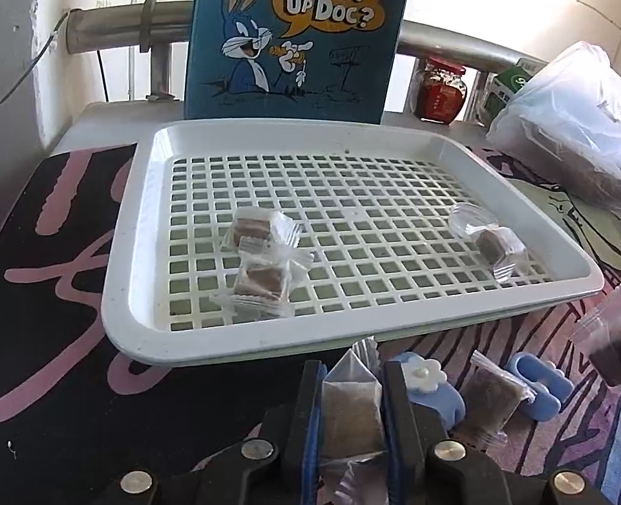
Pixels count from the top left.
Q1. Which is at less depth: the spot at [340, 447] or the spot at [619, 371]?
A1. spot at [340, 447]

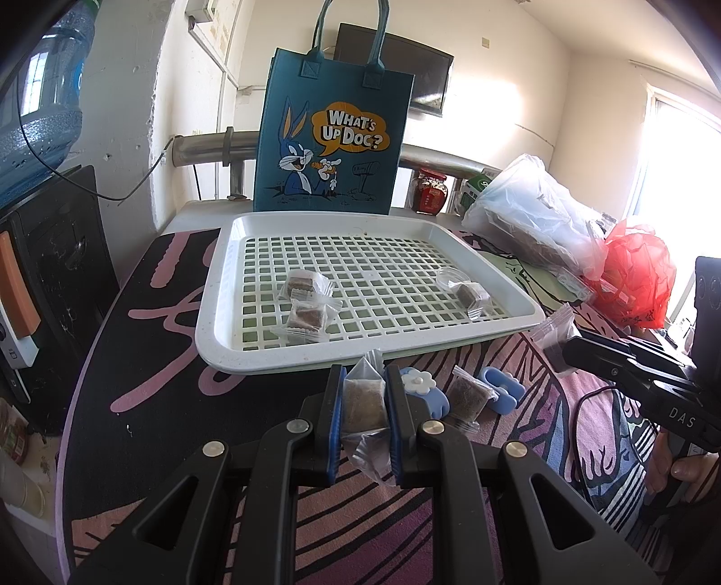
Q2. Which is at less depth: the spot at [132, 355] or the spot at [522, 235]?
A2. spot at [132, 355]

